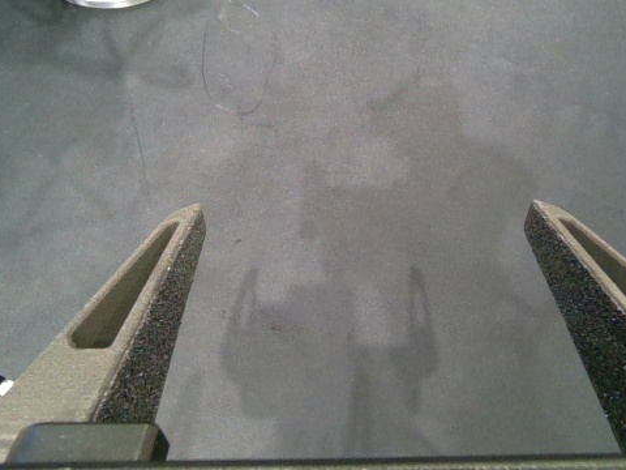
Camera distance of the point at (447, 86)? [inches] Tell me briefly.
The z-distance from the camera to the point at (447, 86) is 11.0 inches.
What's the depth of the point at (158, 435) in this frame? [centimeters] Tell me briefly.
The distance from the camera to the point at (158, 435) is 6.7 centimeters.
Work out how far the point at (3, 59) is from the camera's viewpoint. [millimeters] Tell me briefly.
The estimated depth of the point at (3, 59) from the camera is 284 millimeters.
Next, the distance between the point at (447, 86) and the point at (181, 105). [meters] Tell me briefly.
Taking depth into account, the point at (447, 86) and the point at (181, 105) are 0.177 meters apart.
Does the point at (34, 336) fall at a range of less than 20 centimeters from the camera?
no
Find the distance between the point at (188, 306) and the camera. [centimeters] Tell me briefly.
The estimated depth of the point at (188, 306) from the camera is 26.4 centimeters.
